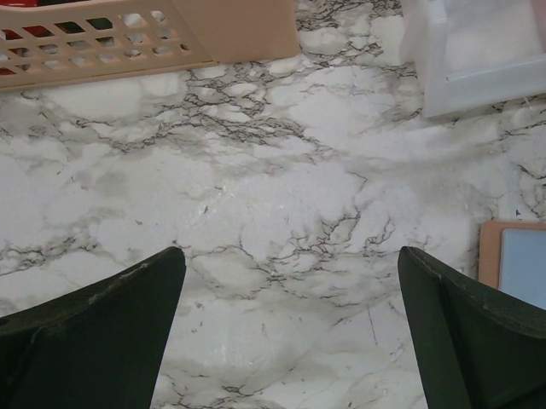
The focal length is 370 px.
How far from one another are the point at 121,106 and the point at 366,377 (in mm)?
291

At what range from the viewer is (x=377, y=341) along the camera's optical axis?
0.894 feet

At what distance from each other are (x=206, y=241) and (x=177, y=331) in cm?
7.4

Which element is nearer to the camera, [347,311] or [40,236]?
[347,311]

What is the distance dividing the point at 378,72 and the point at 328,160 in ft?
0.264

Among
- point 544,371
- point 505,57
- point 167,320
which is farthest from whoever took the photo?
point 505,57

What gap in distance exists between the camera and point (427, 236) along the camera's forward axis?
0.272m

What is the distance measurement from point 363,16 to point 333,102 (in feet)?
0.245

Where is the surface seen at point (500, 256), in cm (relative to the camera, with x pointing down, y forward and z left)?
(3.8, 25.1, -16.5)

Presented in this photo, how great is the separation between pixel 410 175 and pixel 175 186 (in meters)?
0.186

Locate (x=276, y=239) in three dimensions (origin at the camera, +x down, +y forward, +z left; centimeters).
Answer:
(2.7, 28.9, -0.4)

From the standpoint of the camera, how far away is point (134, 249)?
12.04 inches

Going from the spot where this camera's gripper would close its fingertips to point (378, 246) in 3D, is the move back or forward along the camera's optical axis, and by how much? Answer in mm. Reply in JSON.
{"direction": "forward", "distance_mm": 128}

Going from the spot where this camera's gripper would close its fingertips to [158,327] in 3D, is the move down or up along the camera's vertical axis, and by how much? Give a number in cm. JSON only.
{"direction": "down", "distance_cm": 2.0}

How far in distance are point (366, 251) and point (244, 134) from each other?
0.133 m

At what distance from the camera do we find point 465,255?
0.876ft

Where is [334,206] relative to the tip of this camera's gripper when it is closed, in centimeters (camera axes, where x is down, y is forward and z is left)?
(-1.9, 13.5, -4.0)

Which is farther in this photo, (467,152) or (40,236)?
(40,236)

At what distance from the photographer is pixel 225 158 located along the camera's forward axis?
30.0 centimetres

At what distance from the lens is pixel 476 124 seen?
0.272m

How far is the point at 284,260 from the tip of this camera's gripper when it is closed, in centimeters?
14.0

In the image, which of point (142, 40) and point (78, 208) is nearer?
point (142, 40)

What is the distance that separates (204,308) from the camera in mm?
294

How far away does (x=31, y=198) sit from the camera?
32.2 cm

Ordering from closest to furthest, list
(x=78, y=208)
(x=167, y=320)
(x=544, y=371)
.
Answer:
(x=544, y=371)
(x=167, y=320)
(x=78, y=208)

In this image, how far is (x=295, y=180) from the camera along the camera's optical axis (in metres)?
0.290

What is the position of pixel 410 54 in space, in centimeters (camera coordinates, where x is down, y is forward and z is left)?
(-11.8, 28.0, -10.8)
